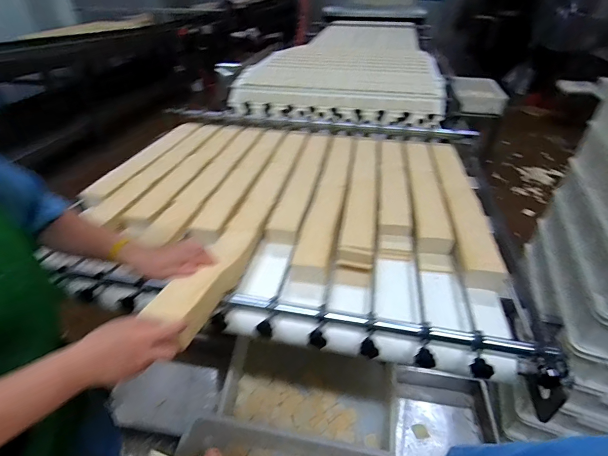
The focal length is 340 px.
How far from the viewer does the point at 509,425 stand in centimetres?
126.8

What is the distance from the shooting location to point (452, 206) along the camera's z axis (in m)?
0.89

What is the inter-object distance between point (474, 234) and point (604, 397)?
29.27 inches

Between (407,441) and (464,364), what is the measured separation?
97.6 centimetres

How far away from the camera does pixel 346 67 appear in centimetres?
197.5

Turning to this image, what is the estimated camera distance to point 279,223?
834mm

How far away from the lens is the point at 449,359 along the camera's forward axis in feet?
1.98

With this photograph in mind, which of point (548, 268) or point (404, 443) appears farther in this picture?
point (404, 443)

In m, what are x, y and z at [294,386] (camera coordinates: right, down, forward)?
(-0.039, 0.669, 1.434)

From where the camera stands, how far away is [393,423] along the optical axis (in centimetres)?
130.4

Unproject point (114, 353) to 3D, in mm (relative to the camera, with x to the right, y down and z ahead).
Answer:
(-255, 168, 455)

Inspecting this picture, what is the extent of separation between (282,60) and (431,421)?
6.719 feet

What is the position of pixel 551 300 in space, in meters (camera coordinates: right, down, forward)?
(0.814, 0.238, 1.117)

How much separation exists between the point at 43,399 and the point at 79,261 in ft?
1.36

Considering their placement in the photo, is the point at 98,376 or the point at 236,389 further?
the point at 236,389

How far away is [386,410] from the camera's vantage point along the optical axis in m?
1.33

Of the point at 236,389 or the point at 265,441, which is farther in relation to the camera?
the point at 236,389

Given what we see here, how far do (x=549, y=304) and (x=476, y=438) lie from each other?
654mm

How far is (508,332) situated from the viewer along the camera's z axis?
0.63m

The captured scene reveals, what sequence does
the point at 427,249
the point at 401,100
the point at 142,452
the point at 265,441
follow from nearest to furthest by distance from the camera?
the point at 427,249 < the point at 265,441 < the point at 142,452 < the point at 401,100

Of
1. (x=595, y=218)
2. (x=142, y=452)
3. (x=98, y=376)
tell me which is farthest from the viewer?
(x=142, y=452)

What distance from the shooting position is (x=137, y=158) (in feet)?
3.69

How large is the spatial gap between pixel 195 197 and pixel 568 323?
1159 millimetres
